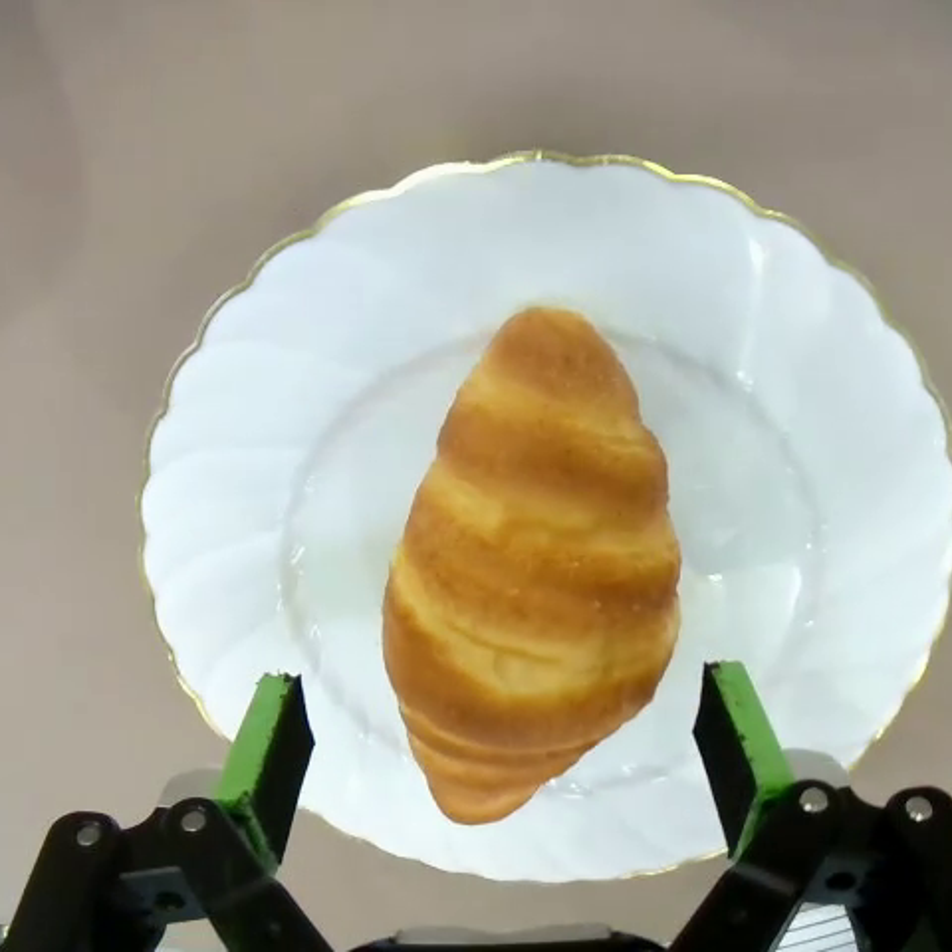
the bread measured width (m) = 0.063
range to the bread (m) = 0.138
